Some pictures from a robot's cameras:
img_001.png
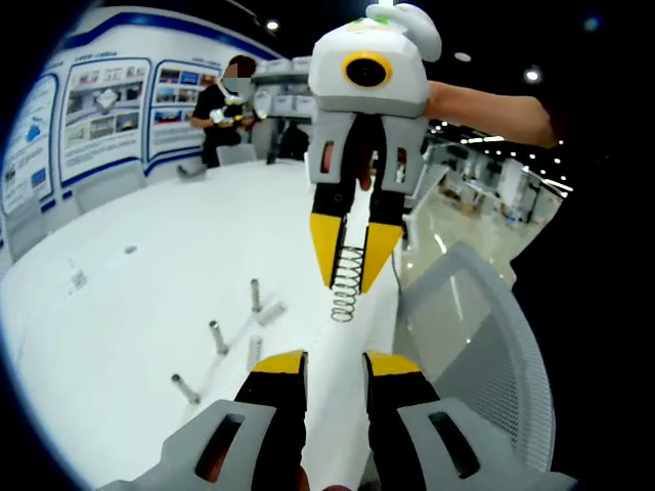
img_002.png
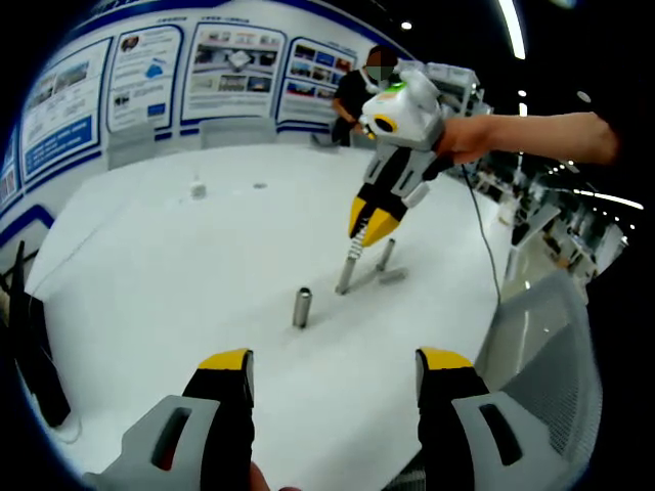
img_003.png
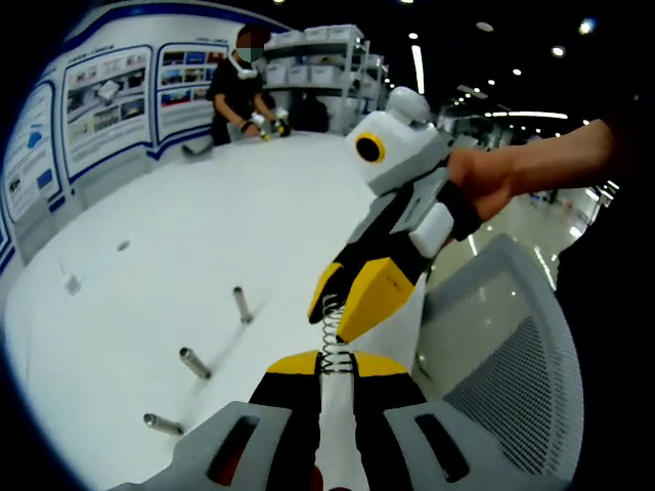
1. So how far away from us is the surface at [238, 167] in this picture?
74.8 cm
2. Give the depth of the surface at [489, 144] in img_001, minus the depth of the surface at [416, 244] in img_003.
408.6 cm
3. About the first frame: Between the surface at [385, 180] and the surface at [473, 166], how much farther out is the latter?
448.7 cm
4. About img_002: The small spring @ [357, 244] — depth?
25.7 cm
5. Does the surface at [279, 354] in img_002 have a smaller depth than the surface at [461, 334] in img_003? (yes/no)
yes
